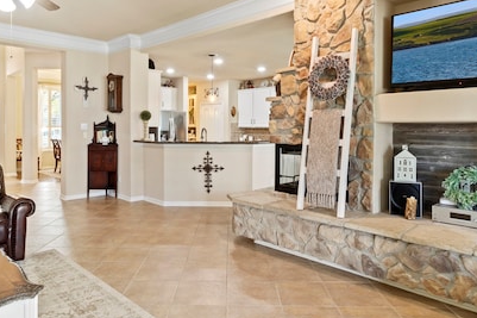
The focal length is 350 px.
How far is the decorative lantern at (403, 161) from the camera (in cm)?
308.4
